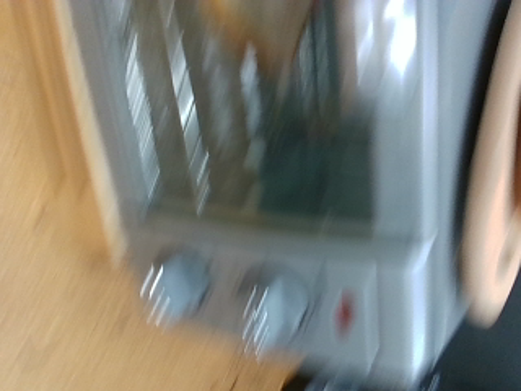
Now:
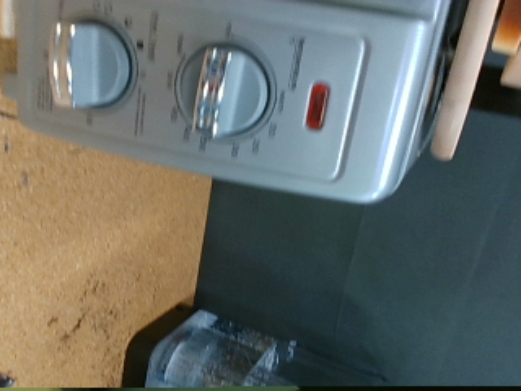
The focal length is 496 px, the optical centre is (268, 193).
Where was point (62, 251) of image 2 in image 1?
[201, 351]
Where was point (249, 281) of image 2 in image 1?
hidden
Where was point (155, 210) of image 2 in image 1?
hidden
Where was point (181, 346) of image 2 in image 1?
out of view
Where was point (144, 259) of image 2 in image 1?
hidden
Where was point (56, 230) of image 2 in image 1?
[193, 338]
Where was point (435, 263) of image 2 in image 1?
out of view
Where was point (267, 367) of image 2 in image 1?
out of view
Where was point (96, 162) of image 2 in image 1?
hidden
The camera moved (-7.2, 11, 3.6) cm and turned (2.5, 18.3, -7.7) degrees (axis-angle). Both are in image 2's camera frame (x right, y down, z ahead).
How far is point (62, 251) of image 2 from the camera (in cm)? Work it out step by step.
In image 1: (201, 351)
Lens distortion: small
With the camera's turn undone = (201, 351) rotated by (-2.5, -18.3, 7.7) degrees = (-2, 371)
Disparity in y = 371 - 251 = 120 px
Pixels from centre = 371 - 193 = 178 px
Depth = (focal length * move down - pixels from centre * move ahead) / disparity = (496 * 11 - 178 * 3.6) / 120 = (5456 - 640.8) / 120 = 4815.2 / 120 = 40.1 cm
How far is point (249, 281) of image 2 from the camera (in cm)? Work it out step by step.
In image 1: hidden, so can't triangulate
Estimated depth: about 63.6 cm
